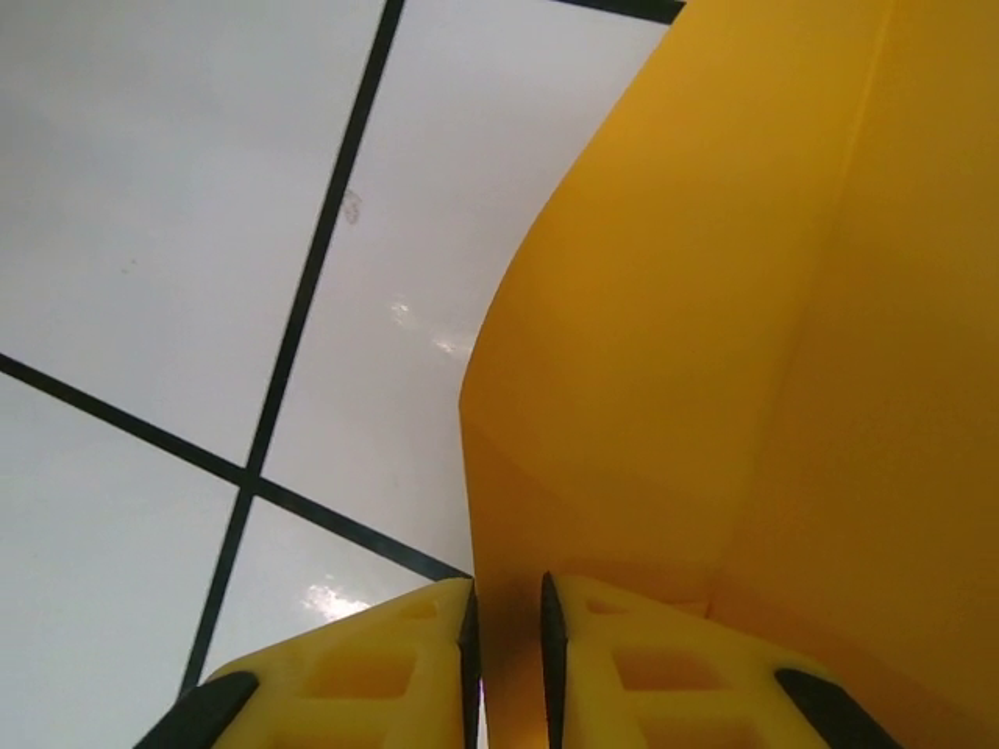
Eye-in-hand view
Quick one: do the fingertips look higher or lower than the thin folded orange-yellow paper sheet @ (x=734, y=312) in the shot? Lower
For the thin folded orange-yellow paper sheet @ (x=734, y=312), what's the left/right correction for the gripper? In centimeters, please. Right 3.3 centimetres
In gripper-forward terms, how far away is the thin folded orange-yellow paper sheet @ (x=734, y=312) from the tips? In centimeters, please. Around 1.8 centimetres
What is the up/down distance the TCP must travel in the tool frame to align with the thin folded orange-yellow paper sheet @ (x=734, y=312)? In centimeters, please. Up 4.1 centimetres
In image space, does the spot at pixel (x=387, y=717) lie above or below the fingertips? Below
